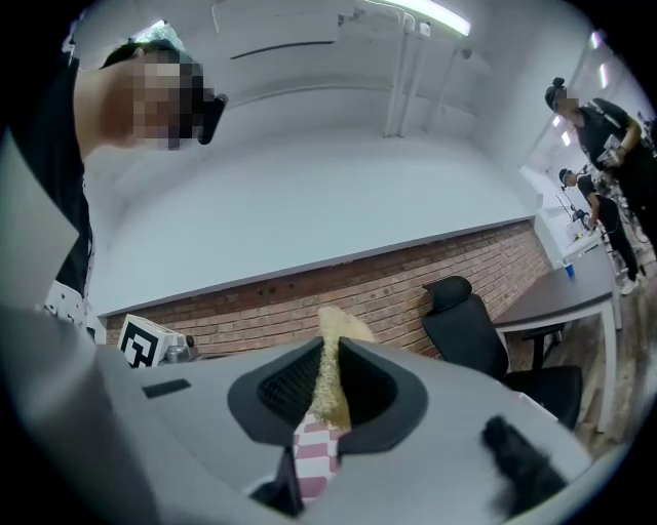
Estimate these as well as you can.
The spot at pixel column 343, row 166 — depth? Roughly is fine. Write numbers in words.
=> One hundred sixteen centimetres
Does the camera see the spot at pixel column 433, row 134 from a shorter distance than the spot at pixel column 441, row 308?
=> No
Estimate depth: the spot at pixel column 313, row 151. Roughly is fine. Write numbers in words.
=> One hundred twenty-seven centimetres
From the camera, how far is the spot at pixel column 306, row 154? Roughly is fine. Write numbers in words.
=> One hundred twenty-five centimetres
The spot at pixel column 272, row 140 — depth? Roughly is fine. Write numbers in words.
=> One hundred forty centimetres
